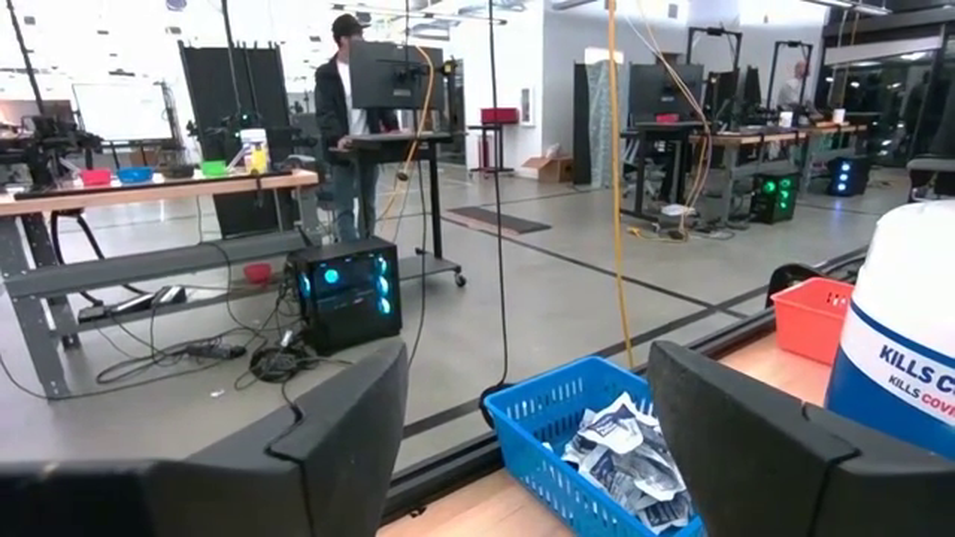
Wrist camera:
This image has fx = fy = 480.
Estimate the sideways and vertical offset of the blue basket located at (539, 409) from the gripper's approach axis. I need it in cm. 3.1cm to the right; 15.8cm down
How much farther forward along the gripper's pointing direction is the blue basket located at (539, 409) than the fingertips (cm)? 20.1cm
